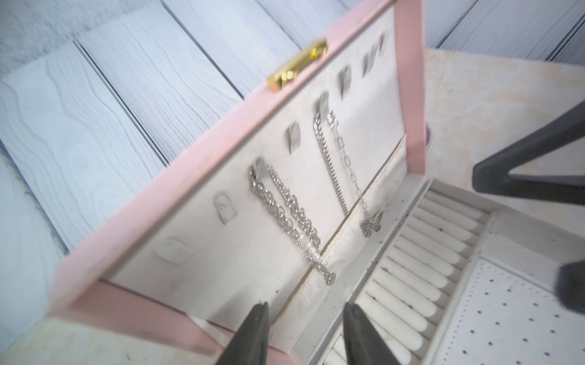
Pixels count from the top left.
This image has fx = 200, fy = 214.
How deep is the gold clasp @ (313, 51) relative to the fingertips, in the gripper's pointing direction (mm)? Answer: approximately 36 millimeters
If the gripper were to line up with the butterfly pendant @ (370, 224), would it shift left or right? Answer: right
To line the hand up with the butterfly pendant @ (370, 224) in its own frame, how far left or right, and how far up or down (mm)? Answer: 71 millimeters right; 30 millimeters down
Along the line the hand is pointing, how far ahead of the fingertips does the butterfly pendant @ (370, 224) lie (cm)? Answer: approximately 10 centimeters
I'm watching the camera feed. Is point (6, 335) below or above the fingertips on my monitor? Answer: below
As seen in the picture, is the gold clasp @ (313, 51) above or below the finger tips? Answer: above
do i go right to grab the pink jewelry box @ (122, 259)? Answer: no
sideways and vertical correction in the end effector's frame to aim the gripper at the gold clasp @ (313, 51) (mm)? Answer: 6 millimeters right; 98 millimeters up
